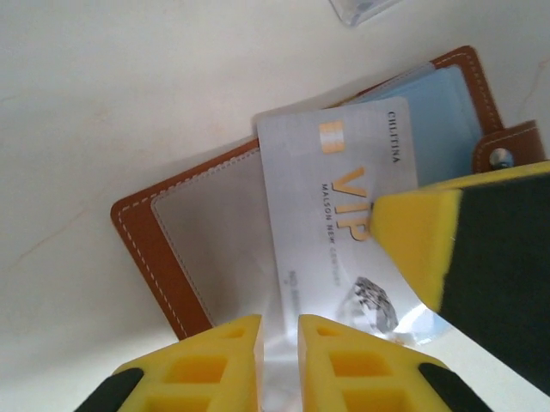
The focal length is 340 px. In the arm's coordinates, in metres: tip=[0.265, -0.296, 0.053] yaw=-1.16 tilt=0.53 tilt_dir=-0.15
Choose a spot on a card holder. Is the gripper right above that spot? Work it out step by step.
Card holder: pixel (192, 309)
Going straight down, the gripper lands at: (251, 296)
Offset right in the image ≈ -0.022 m
Offset up in the image ≈ -0.003 m
Image right, in the arm's axes = (cos(yaw), sin(yaw)) = (cos(-1.16), sin(-1.16)) = (0.399, -0.917)
Image up, in the arm's axes = (-sin(yaw), cos(yaw)) = (0.917, 0.399)
Move = offset right × image right + offset up × image up = -0.022 × (0.399, -0.917) + (-0.003) × (0.917, 0.399) = (-0.012, 0.019) m
Target = tip + move = (0.265, -0.296) + (-0.012, 0.019) = (0.253, -0.277) m
Length of the move = √((-0.012)² + 0.019²) = 0.022 m
Lined up (within 0.02 m)? 0.022 ≥ 0.02, so no
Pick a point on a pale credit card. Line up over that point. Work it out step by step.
Pale credit card: pixel (331, 159)
Going straight down, the gripper lands at: (251, 296)
Offset right in the image ≈ 0.030 m
Offset up in the image ≈ 0.052 m
Image right, in the arm's axes = (cos(yaw), sin(yaw)) = (cos(-1.16), sin(-1.16)) = (0.399, -0.917)
Image up, in the arm's axes = (-sin(yaw), cos(yaw)) = (0.917, 0.399)
Move = offset right × image right + offset up × image up = 0.030 × (0.399, -0.917) + 0.052 × (0.917, 0.399) = (0.060, -0.007) m
Target = tip + move = (0.265, -0.296) + (0.060, -0.007) = (0.325, -0.303) m
Length of the move = √(0.060² + (-0.007)²) = 0.060 m
Lined up before moving (within 0.02 m)? 0.060 ≥ 0.02, so no
